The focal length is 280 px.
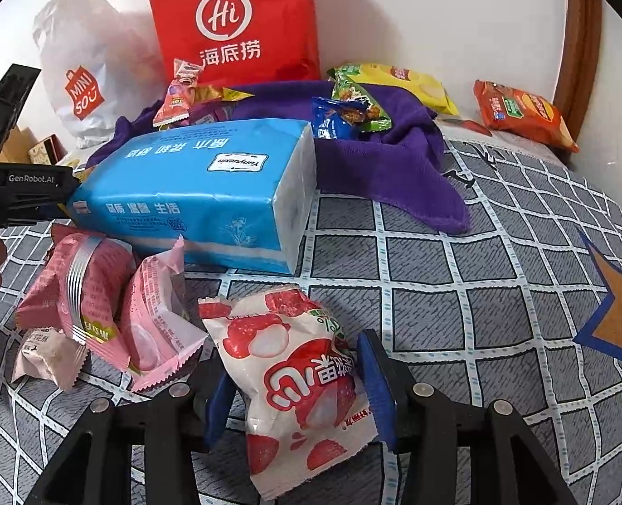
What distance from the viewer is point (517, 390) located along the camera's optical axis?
9.2 centimetres

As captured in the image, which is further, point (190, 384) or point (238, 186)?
point (238, 186)

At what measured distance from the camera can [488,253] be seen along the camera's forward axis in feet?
0.489

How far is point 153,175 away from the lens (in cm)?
12.8

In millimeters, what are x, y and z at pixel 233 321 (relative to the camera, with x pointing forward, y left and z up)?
(91, 26, -24)

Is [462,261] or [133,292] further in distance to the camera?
[462,261]

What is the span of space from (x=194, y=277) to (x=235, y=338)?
0.261 feet

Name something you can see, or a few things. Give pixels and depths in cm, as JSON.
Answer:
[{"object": "checked cloth", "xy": [456, 284], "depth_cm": 13.8}, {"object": "tissue pack", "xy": [202, 193], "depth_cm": 11.5}]

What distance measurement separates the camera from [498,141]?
0.937 feet

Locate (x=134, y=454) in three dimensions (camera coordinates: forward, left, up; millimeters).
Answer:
(75, 73, -83)

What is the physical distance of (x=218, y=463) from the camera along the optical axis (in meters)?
0.080

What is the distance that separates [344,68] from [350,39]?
0.090 metres

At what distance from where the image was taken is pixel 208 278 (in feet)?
0.494

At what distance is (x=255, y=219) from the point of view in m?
0.117

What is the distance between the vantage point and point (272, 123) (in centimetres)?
15.4

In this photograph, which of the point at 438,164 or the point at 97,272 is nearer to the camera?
the point at 97,272

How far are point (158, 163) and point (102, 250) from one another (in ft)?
0.185

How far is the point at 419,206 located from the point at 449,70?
373 millimetres
